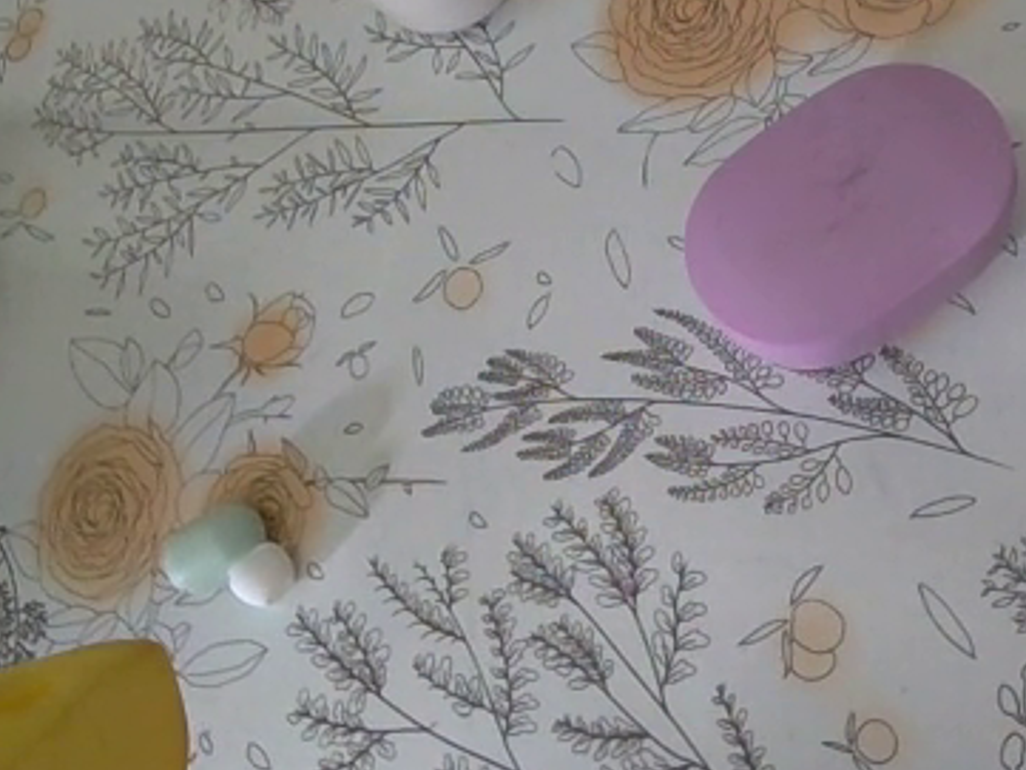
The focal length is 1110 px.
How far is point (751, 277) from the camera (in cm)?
18.9
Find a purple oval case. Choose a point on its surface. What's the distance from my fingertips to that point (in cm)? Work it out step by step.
Where the fingertips would meet: pixel (639, 691), depth: about 9.3 cm
Purple oval case: pixel (859, 211), depth: about 18.5 cm
Forward = object depth - fingertip depth = 18.5 - 9.3 = 9.2 cm
Right of the fingertips: about 3.8 cm
Down from the fingertips: about -4.5 cm
Straight-line distance = sqrt(forward^2 + right^2 + down^2) = sqrt(9.2^2 + 3.8^2 + (-4.5)^2) = 10.9 cm
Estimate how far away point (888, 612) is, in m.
0.189
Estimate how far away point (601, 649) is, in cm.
20.3
